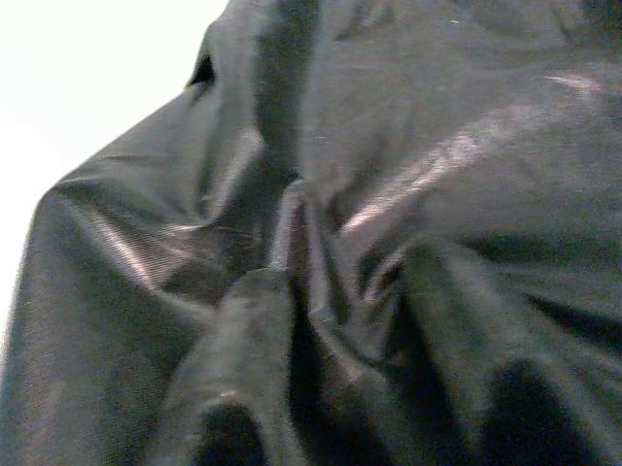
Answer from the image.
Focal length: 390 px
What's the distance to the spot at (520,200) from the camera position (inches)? 3.9 inches
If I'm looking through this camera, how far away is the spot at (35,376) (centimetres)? 8.0 centimetres
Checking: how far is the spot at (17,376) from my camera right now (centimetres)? 8.1 centimetres
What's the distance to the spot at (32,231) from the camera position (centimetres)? 9.8 centimetres
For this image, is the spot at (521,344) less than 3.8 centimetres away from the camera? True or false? False
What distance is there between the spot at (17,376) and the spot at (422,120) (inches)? 4.5 inches
